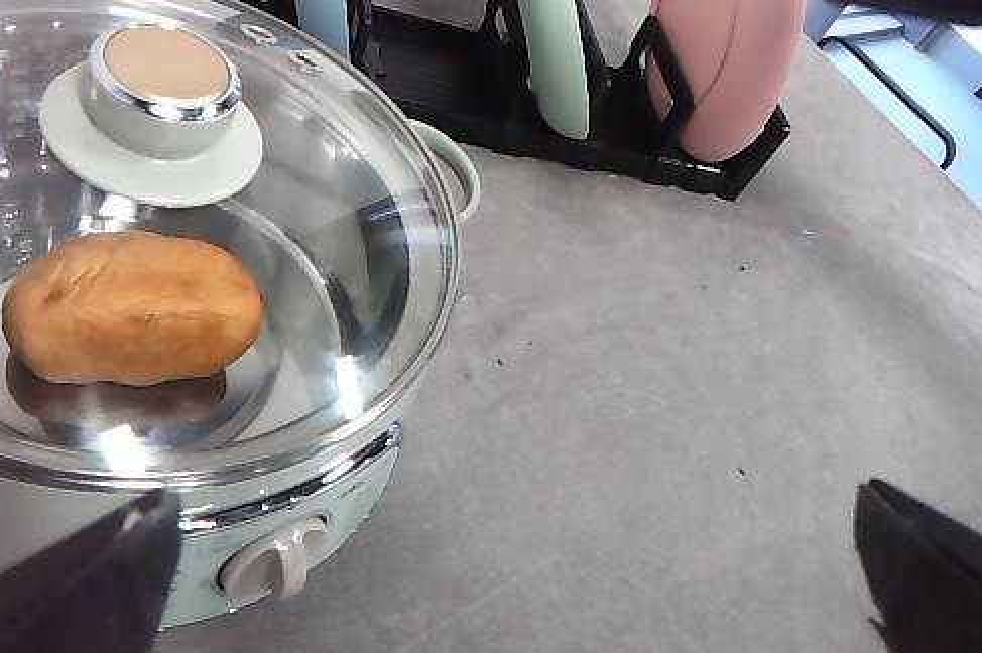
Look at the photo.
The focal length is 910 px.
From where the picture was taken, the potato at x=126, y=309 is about 0.349 meters away.
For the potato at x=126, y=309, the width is 0.060 meters.
